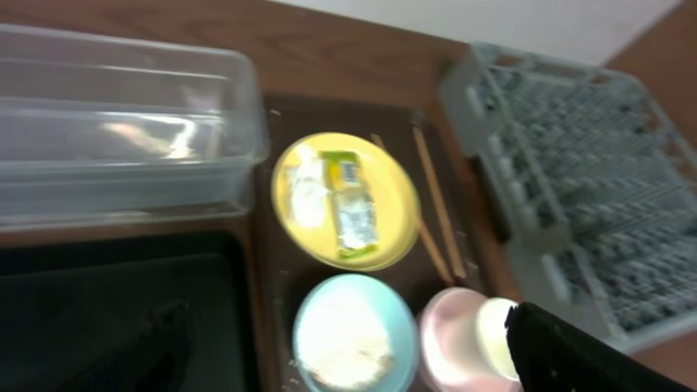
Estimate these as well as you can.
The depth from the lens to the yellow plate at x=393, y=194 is 47 centimetres.
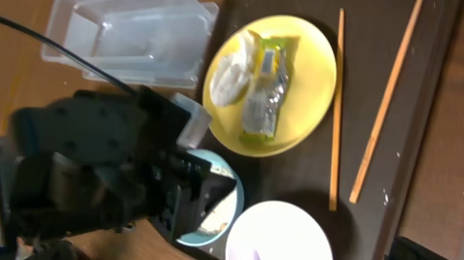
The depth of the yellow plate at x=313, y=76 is 38 centimetres.
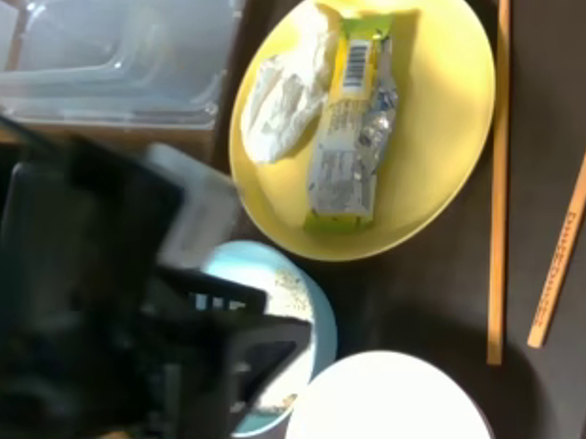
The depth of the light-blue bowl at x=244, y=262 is 40 centimetres.
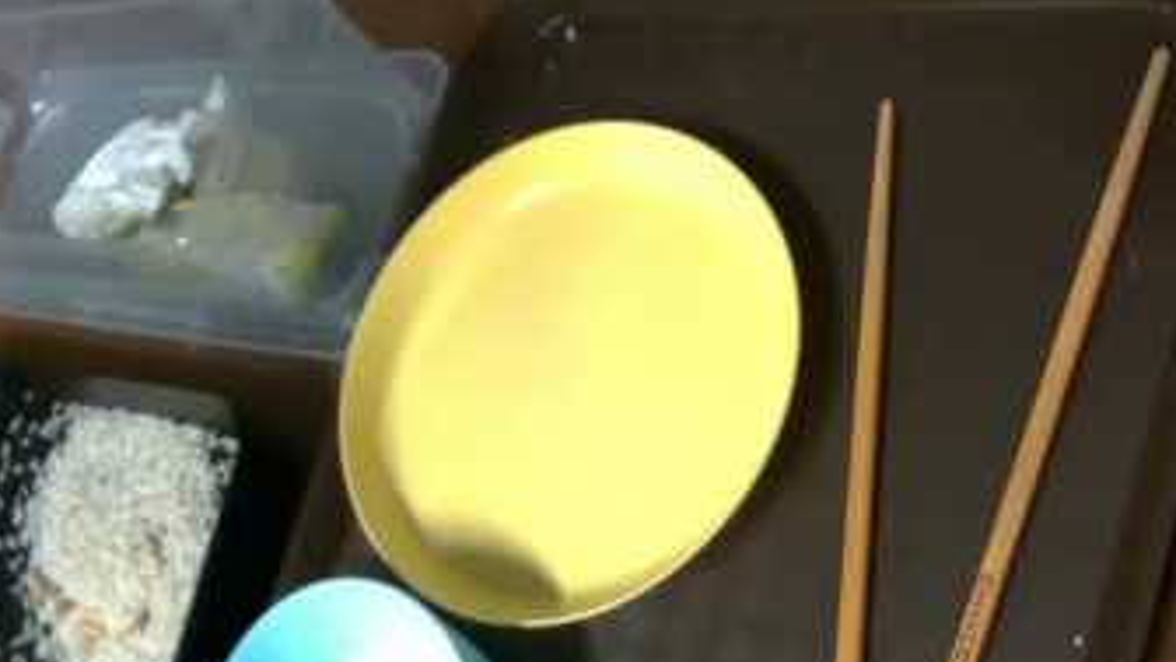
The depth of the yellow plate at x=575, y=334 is 42 centimetres.
